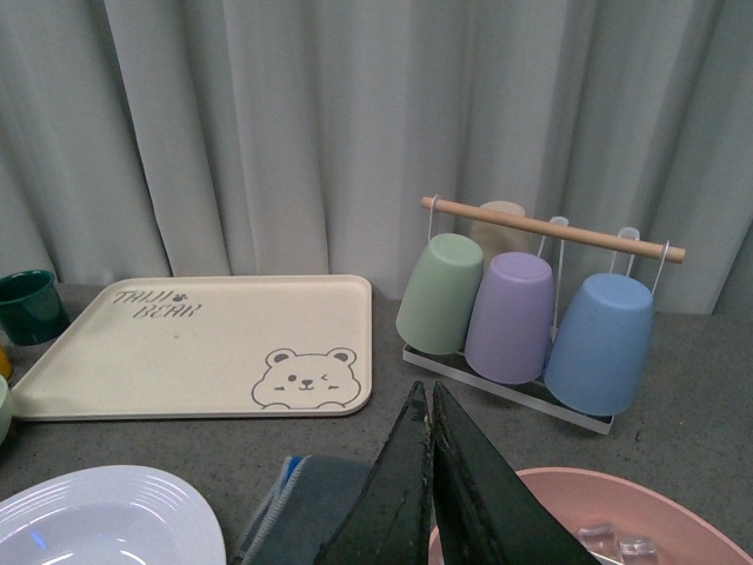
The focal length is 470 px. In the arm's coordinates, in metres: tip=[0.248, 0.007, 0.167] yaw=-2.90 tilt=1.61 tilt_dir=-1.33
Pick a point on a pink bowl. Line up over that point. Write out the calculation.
Pink bowl: pixel (588, 518)
Spot straight below the gripper: below the picture
Gap right in the picture ≈ 0.122 m
Gap up in the picture ≈ 0.119 m
Picture right, in the arm's axes = (cos(yaw), sin(yaw)) = (cos(-2.90), sin(-2.90)) = (-0.971, -0.239)
Picture up, in the arm's axes = (-sin(yaw), cos(yaw)) = (0.239, -0.971)
Move = gap right × picture right + gap up × picture up = 0.122 × (-0.971, -0.239) + 0.119 × (0.239, -0.971) = (-0.090, -0.145) m
Goal = tip + move = (0.248, 0.007) + (-0.090, -0.145) = (0.158, -0.138) m
Length of the move = √((-0.090)² + (-0.145)²) = 0.171 m
Lined up already (within 0.02 m)? 0.171 ≥ 0.02, so no
